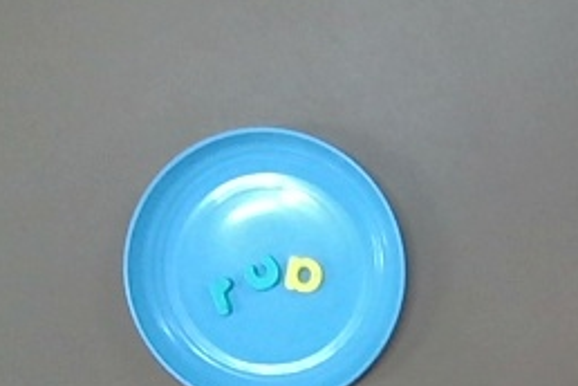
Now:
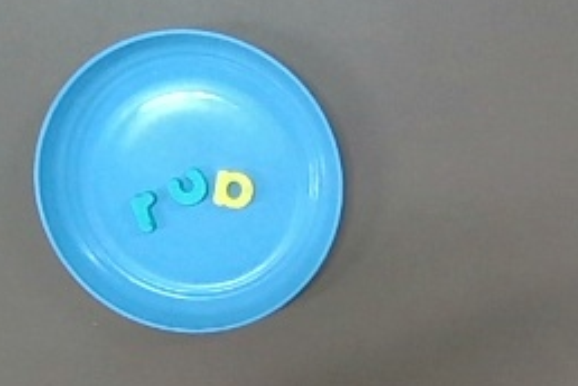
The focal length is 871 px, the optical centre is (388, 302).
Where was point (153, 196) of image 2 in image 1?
[230, 281]
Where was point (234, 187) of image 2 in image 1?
[304, 272]
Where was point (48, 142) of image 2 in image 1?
[136, 230]
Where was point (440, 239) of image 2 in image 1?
[501, 322]
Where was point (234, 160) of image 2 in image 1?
[304, 248]
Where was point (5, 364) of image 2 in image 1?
out of view
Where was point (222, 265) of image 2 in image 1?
[292, 347]
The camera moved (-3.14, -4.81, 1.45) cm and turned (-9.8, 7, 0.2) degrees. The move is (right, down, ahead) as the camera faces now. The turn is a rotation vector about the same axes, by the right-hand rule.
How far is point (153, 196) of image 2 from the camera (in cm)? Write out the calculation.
In image 1: (230, 281)
Lens distortion: small
Corrected for the turn = (230, 281) rotated by (9.8, -7, -0.2) degrees = (112, 127)
Disparity in y = 127 - 196 = -69 px
Pixels from centre = 127 - 302 = -175 px
Depth = (focal length * move down - pixels from centre * move ahead) / disparity = (871 * (-4.81) - (-175) * 1.45) / (-69) = (-4189.51 - (-253.75)) / (-69) = -3935.76 / (-69) = 57.0 cm
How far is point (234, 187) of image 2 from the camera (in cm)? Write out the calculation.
In image 1: (304, 272)
Lens distortion: small
Corrected for the turn = (304, 272) rotated by (9.8, -7, -0.2) degrees = (191, 119)
Disparity in y = 119 - 187 = -68 px
Pixels from centre = 119 - 302 = -183 px
Depth = (focal length * move down - pixels from centre * move ahead) / disparity = (871 * (-4.81) - (-183) * 1.45) / (-68) = (-4189.51 - (-265.35)) / (-68) = -3924.16 / (-68) = 57.7 cm
